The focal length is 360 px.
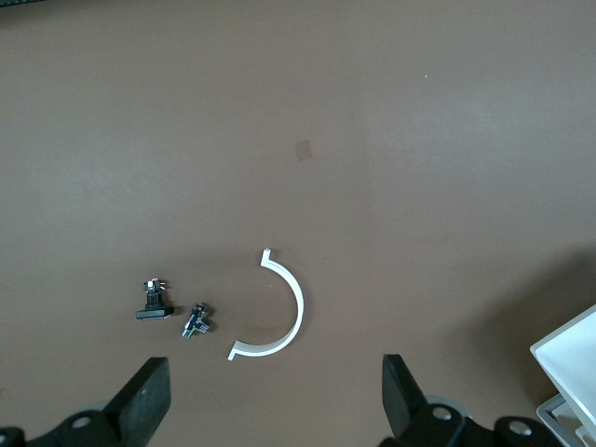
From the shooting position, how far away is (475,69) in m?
0.529

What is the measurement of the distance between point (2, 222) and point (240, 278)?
1.375 ft

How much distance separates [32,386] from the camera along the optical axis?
0.641 m

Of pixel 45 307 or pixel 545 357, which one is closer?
pixel 545 357

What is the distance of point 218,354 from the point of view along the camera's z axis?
0.611 metres

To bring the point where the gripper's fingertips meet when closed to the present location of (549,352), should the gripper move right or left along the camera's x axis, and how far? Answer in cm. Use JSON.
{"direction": "right", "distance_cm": 30.3}

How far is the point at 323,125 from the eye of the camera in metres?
0.554

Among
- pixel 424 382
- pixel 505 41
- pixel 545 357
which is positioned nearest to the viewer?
pixel 545 357

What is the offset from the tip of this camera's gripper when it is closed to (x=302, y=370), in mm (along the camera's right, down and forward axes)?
(12, 177, 441)

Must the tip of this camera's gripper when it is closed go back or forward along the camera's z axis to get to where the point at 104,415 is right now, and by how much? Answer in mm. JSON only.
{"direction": "back", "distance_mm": 53}

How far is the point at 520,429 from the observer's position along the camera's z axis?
0.094 meters

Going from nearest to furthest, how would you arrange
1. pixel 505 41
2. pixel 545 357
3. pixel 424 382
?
pixel 545 357, pixel 505 41, pixel 424 382

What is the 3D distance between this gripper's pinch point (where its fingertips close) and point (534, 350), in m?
0.395

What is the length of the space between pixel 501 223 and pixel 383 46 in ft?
1.066

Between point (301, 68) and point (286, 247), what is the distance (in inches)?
10.88

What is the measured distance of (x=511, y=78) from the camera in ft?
1.731

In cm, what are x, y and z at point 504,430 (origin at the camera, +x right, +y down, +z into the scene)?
(5.4, 5.4, 9.5)

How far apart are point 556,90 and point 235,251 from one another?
0.543 m

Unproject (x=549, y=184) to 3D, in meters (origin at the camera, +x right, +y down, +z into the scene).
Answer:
(0.378, -0.065, 0.542)

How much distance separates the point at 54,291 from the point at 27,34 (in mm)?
418

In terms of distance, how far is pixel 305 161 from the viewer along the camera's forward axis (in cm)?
56.3

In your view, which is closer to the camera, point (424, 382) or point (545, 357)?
point (545, 357)

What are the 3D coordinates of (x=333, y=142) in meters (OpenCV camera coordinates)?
(0.051, -0.132, 0.556)

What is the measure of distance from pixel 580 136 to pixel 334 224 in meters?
0.387

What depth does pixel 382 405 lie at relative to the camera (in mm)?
604

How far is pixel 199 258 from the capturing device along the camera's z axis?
23.35 inches

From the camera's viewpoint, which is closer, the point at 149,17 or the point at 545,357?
the point at 545,357
